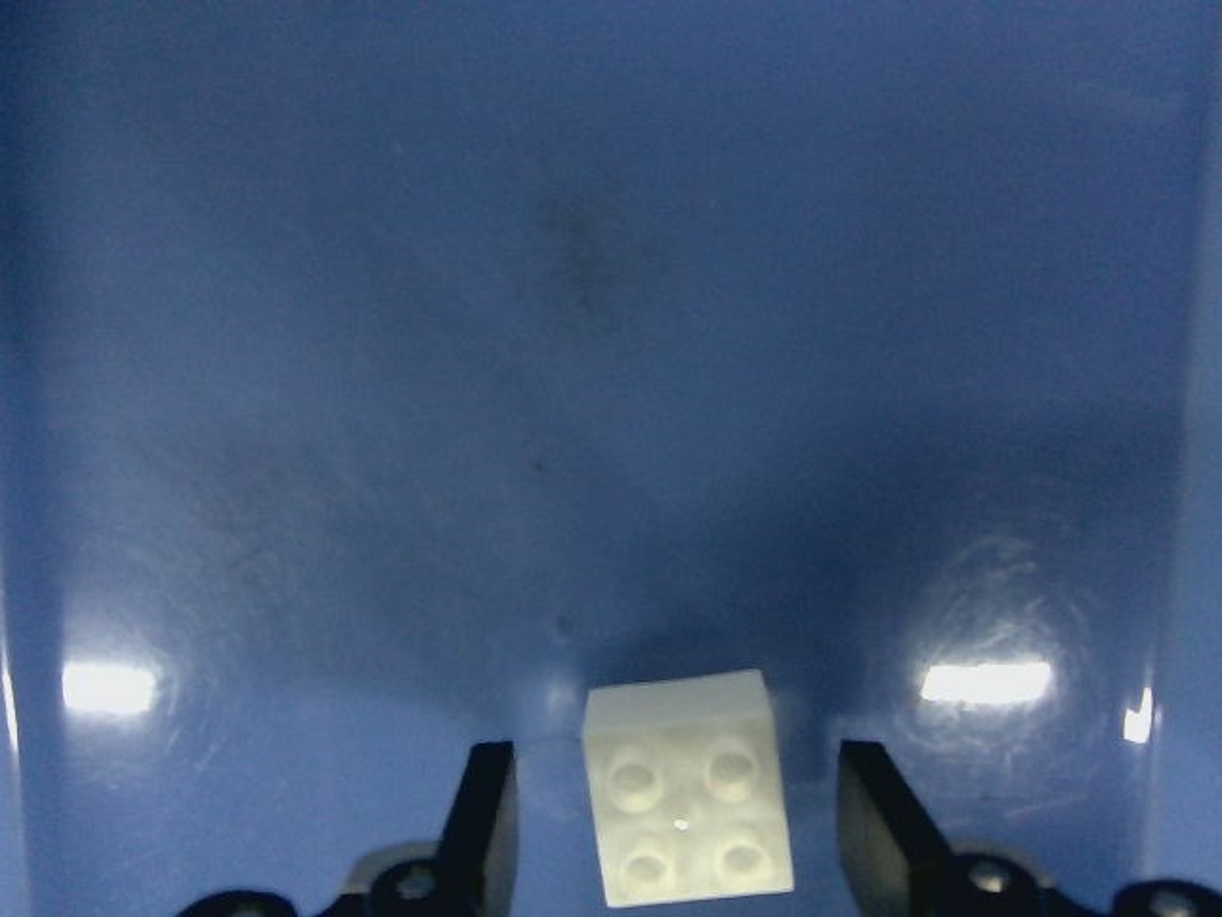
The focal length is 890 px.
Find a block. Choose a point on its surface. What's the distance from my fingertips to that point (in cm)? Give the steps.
Where the fingertips would meet: pixel (684, 779), depth ≈ 16.0 cm
Block: pixel (680, 753), depth ≈ 14.7 cm
Ahead = object depth - fingertip depth = 14.7 - 16.0 = -1.3 cm
Right of the fingertips ≈ -0.2 cm
Down from the fingertips ≈ -0.9 cm
Distance = √(ahead² + right² + down²) = √((-1.3)² + (-0.2)² + (-0.9)²) = 1.6 cm
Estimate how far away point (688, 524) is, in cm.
16.1
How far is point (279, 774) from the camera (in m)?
0.173
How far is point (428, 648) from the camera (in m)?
0.168
